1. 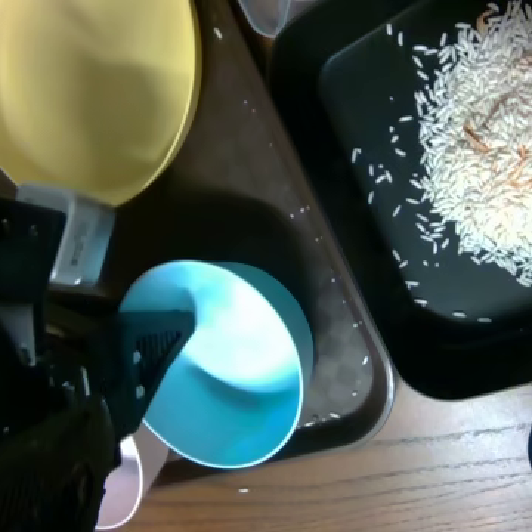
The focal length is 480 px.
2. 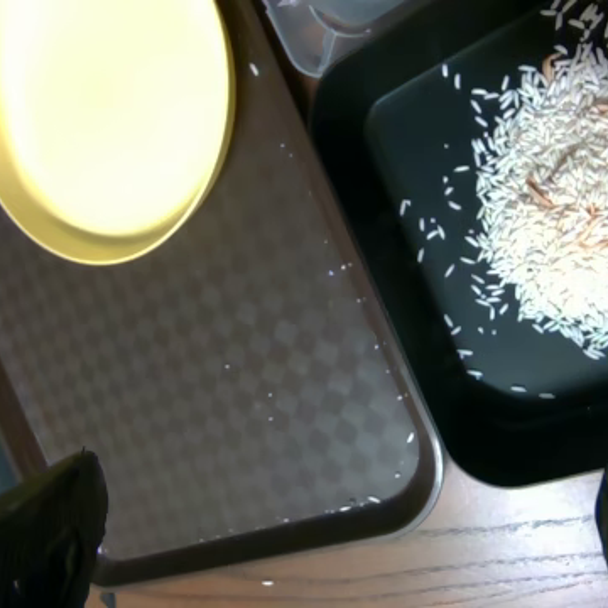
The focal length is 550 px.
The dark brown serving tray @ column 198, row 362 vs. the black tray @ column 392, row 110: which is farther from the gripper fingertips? dark brown serving tray
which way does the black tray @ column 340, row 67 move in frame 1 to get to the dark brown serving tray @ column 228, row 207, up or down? down
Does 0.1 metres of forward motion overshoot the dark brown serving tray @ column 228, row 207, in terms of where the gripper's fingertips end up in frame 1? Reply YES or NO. NO
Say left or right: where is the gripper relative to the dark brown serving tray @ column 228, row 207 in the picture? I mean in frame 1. right
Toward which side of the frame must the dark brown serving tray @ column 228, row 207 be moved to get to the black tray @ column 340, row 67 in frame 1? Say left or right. right
